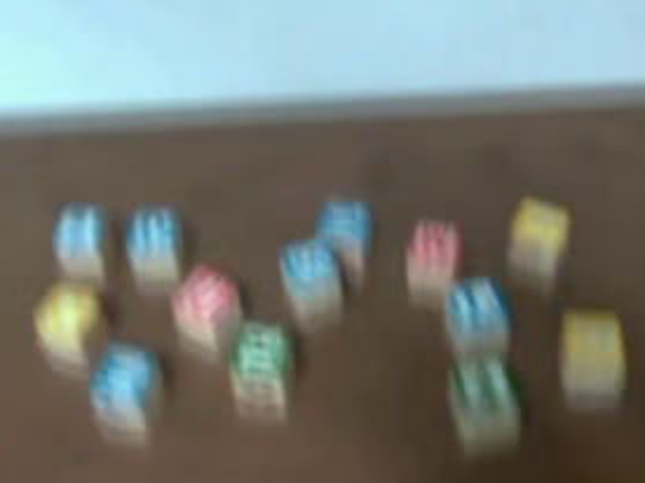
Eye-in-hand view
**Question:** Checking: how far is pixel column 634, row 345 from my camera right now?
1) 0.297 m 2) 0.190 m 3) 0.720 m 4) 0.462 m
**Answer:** 4

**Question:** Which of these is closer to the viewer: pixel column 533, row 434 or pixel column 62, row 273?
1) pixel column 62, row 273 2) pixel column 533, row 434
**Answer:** 2

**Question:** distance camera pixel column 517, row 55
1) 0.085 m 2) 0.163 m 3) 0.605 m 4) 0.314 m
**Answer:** 3

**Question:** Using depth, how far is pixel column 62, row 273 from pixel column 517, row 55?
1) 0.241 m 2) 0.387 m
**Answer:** 2

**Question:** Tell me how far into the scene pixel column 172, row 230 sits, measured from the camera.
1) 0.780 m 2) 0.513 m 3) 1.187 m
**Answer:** 2

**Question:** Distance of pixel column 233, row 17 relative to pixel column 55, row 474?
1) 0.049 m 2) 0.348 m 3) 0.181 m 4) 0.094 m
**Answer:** 2

